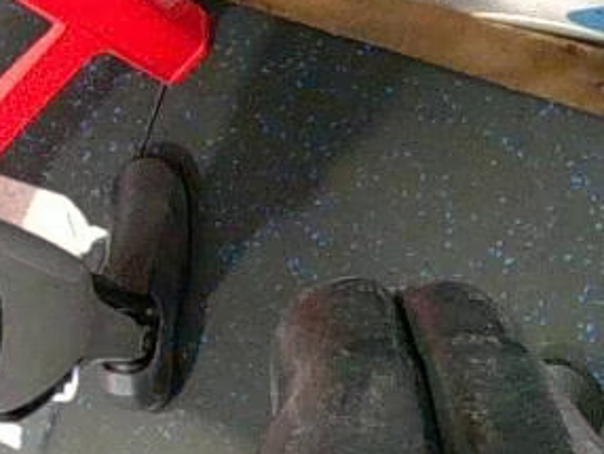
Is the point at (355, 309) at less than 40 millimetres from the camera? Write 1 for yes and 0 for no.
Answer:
0
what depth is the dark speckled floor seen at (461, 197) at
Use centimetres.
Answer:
Roughly 64.1 centimetres.
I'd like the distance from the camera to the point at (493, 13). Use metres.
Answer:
0.671 metres, roughly.
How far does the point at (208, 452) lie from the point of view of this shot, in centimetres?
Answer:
It's 68.0 centimetres away.
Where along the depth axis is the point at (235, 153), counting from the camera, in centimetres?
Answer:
It's about 67.9 centimetres away.
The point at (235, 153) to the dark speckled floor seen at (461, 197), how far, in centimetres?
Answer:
That's roughly 17.9 centimetres.
